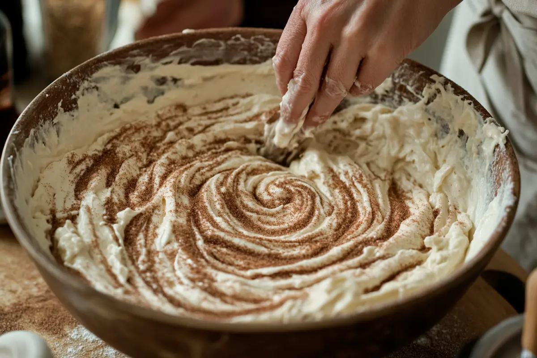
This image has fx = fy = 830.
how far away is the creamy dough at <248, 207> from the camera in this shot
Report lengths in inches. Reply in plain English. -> The creamy dough at <248, 207> is at a depth of 24.2 inches.
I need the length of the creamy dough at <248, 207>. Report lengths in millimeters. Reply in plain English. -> Tip to tip, the creamy dough at <248, 207> measures about 360 millimeters.
